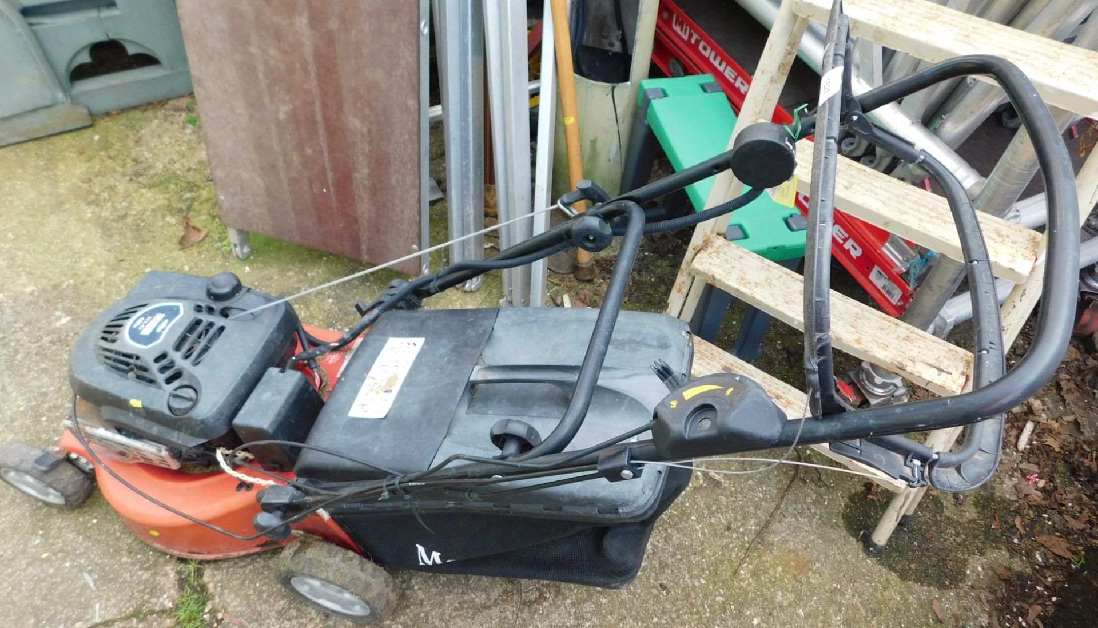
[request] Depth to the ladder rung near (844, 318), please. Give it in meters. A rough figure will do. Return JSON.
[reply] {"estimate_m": 1.14}
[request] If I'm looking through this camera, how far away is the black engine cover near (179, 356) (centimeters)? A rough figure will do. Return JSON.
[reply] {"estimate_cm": 99}
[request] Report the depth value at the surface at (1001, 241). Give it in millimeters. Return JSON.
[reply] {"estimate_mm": 968}
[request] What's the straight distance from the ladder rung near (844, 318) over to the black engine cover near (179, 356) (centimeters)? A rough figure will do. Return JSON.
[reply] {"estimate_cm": 88}
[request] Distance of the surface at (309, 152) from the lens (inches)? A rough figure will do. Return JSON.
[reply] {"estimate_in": 59}
